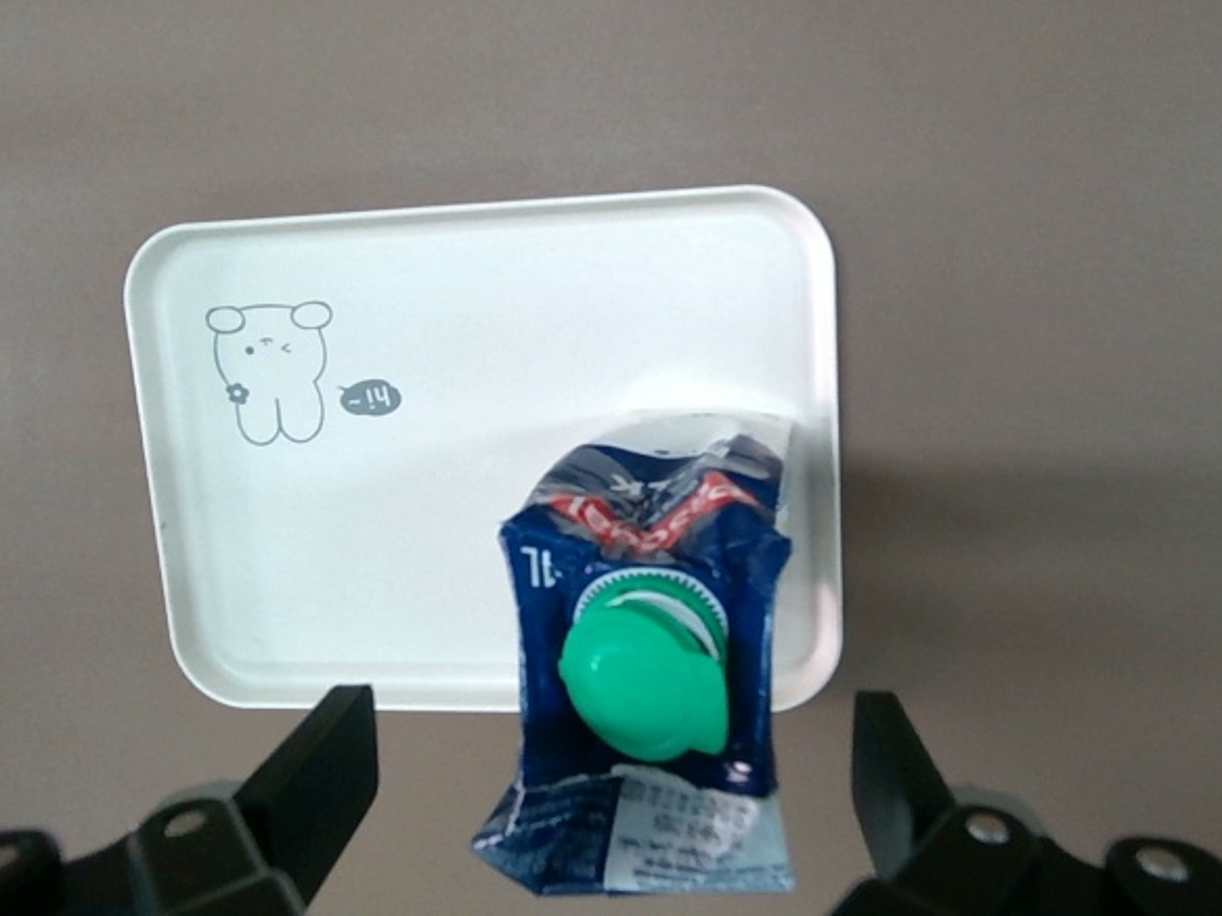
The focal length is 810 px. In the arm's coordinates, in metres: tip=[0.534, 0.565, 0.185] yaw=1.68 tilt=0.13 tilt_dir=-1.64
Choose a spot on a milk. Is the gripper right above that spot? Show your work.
Milk: at (646, 675)
Going straight down, the gripper lands at: (627, 699)
Error right in the picture ≈ 0.004 m
Error up in the picture ≈ 0.005 m
Picture right, in the arm's axes = (cos(yaw), sin(yaw)) = (cos(1.68), sin(1.68)) = (-0.109, 0.994)
Picture up, in the arm's axes = (-sin(yaw), cos(yaw)) = (-0.994, -0.109)
Move = error right × picture right + error up × picture up = 0.004 × (-0.109, 0.994) + 0.005 × (-0.994, -0.109) = (-0.005, 0.003) m
New position = tip + move = (0.534, 0.565) + (-0.005, 0.003) = (0.529, 0.568) m
Length of the move = √((-0.005)² + 0.003²) = 0.006 m
Lined up (within 0.02 m)? 0.006 < 0.02, so yes
